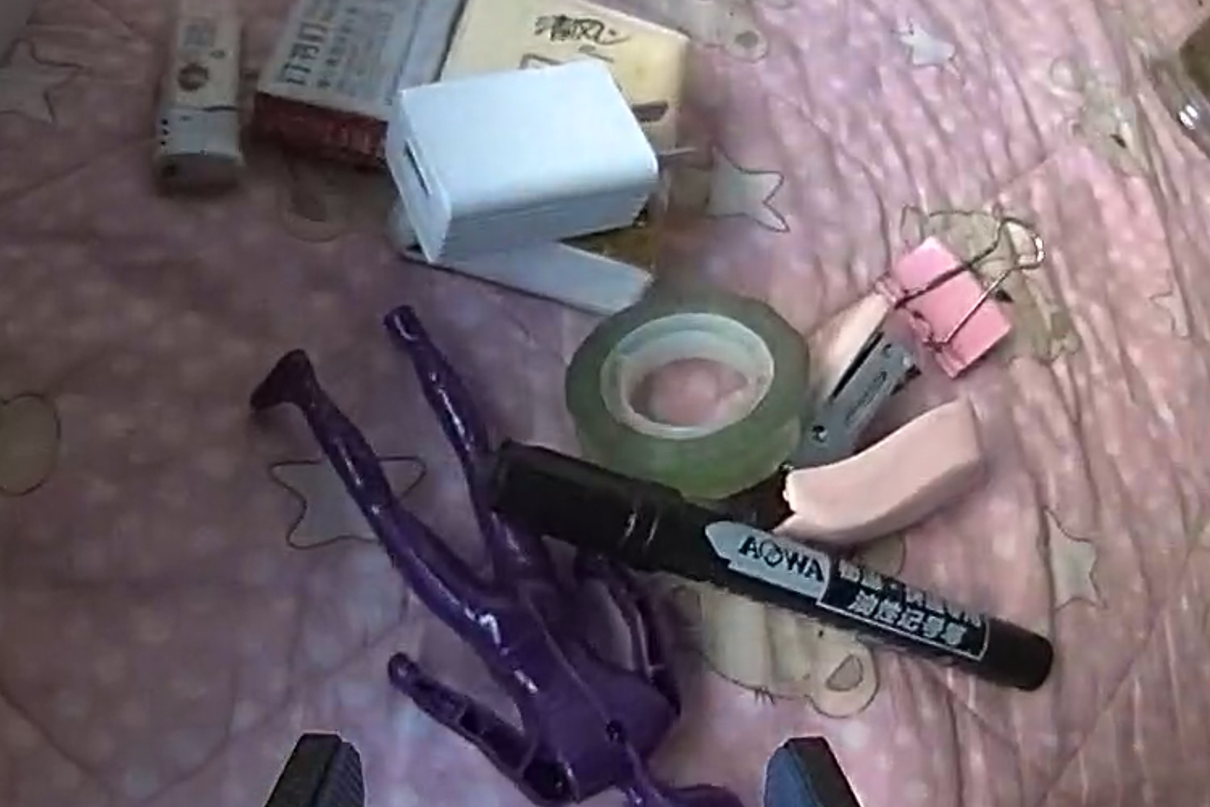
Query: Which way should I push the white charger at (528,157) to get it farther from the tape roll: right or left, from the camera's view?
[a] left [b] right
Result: [a]
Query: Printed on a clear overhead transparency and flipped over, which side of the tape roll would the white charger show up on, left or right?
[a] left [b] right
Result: [b]
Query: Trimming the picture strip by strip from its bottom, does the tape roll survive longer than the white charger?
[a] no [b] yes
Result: [a]
